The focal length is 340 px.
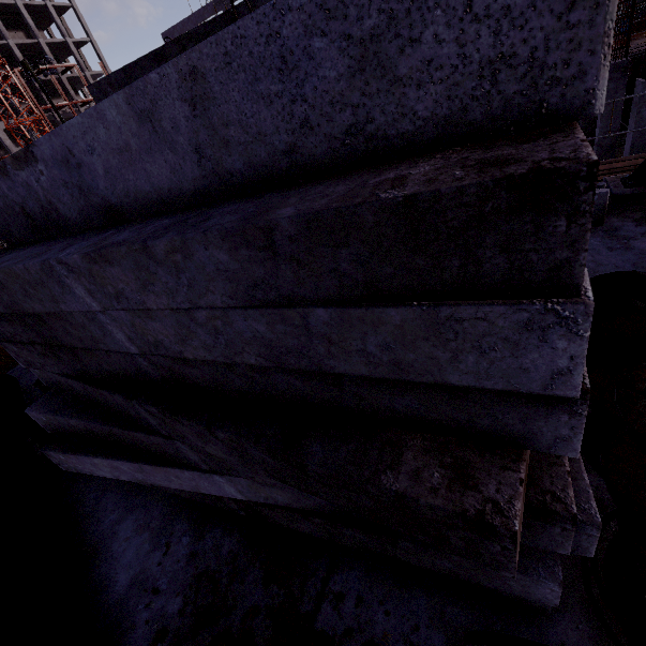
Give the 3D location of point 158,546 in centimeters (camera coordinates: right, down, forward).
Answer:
(-141, 191, 289)

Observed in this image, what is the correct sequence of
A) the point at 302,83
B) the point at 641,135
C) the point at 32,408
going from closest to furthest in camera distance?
the point at 302,83 → the point at 32,408 → the point at 641,135

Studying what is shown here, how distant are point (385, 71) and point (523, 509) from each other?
1533 millimetres

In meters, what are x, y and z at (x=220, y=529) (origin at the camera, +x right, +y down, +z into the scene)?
(-0.86, 1.74, 2.85)

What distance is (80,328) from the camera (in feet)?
6.62

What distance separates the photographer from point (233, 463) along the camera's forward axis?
204cm

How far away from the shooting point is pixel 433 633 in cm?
193

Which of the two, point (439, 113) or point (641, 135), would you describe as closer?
point (439, 113)

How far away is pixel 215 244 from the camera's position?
1141mm

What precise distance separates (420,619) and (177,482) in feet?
6.00

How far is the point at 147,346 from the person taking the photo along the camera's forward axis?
1.80m

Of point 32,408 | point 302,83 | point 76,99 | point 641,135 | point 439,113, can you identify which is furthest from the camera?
point 76,99

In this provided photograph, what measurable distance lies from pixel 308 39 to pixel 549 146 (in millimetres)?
772

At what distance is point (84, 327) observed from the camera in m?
1.99

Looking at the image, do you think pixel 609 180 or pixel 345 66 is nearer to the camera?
pixel 345 66

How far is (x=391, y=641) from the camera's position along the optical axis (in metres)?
1.95

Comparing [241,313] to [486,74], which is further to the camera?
[241,313]

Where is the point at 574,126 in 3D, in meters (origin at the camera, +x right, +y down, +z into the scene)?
(0.62, -0.48, 0.85)

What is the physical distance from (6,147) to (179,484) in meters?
61.5

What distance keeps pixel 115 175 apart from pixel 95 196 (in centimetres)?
30

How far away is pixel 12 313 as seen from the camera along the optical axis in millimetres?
2357

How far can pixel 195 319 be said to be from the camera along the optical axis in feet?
4.76

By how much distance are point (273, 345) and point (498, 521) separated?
0.93 metres
